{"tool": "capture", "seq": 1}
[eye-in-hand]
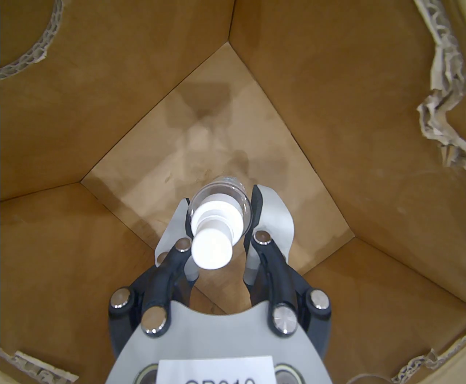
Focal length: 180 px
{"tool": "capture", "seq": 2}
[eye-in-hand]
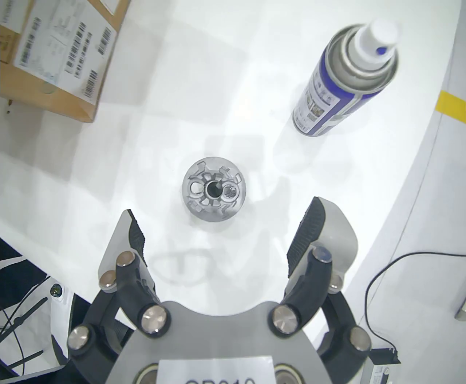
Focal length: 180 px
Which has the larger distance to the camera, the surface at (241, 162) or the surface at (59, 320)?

surface at (59, 320)

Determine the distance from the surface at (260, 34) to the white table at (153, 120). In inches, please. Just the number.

6.4

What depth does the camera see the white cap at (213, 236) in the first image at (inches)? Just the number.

2.7

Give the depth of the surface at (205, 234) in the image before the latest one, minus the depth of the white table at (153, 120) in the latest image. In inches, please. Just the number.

-6.0

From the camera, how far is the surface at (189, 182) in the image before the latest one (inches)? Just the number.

8.0

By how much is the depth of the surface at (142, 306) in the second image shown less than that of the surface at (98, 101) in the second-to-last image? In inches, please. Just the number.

1.9

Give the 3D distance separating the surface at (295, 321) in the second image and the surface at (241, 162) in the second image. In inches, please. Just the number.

6.7

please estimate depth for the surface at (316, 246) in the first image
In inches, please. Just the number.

9.4

